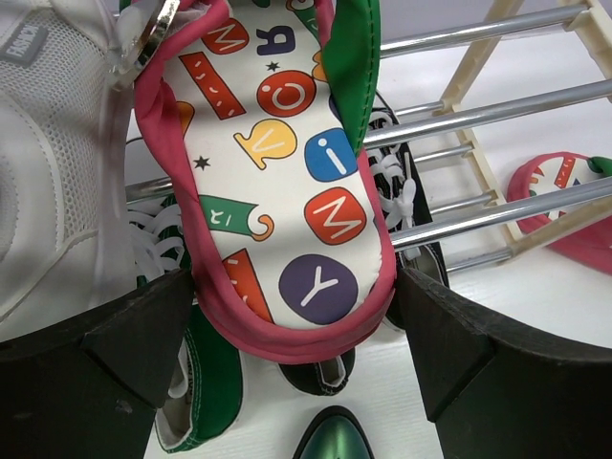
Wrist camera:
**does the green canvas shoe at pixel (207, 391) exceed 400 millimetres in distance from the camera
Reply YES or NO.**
NO.

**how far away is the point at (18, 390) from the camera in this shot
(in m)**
0.062 metres.

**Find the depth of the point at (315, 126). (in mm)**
147 millimetres.

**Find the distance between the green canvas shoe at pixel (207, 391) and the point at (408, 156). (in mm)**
242 millimetres.

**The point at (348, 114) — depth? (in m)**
0.145 metres.

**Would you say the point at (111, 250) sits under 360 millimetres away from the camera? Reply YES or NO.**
YES.

